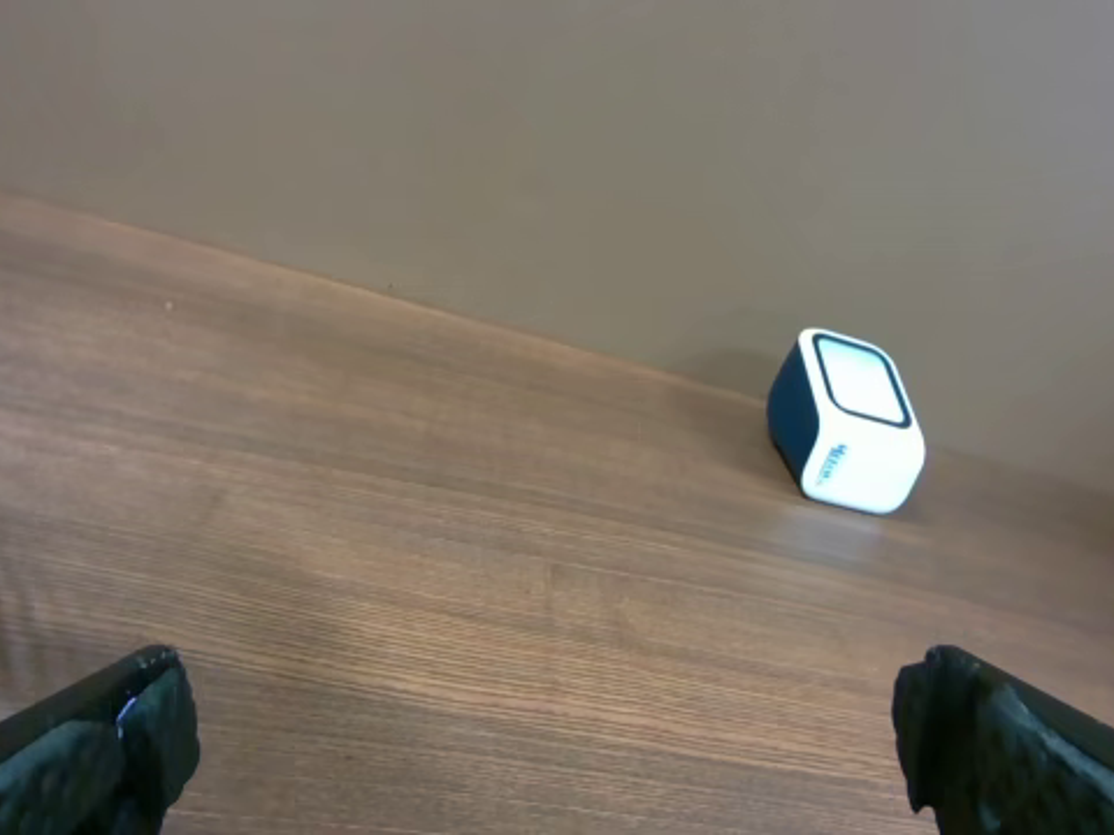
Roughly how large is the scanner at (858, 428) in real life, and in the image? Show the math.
Actual size ≈ 12.1 cm
Opposite edges: (768, 394), (924, 453)
Size in pixels = sqrt((924 - 768)^2 + (453 - 394)^2) = 167 px
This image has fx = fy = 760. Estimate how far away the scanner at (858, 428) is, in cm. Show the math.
Depth = focal length * actual size / size in pixels = 760 * 12.1 / 167 = 55.1 cm
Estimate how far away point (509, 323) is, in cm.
63.7
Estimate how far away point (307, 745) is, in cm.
26.7
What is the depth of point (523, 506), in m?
0.429
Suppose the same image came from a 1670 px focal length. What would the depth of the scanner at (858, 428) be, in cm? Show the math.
Depth = focal length * actual size / size in pixels = 1670 * 12.1 / 167 = 121.0 cm
